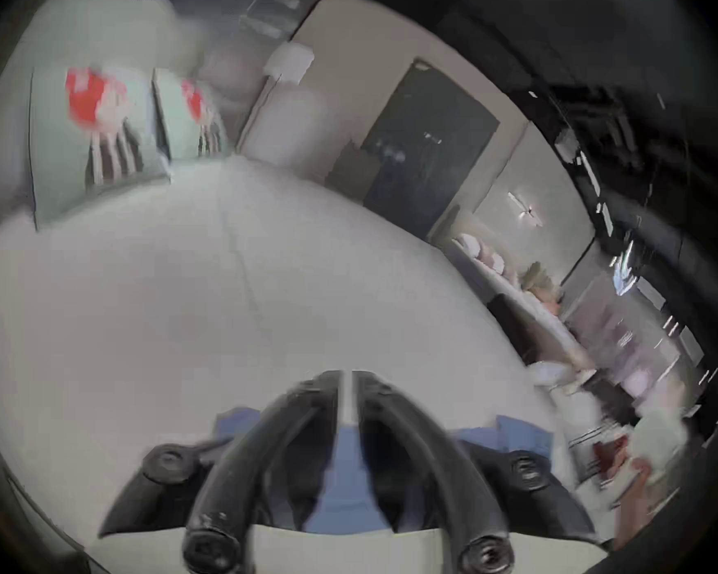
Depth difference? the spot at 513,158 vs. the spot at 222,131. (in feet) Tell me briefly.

by 6.1 ft

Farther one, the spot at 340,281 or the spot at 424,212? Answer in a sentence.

The spot at 424,212, it's more distant.

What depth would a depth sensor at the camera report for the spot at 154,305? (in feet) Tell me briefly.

Looks like 0.8 ft.

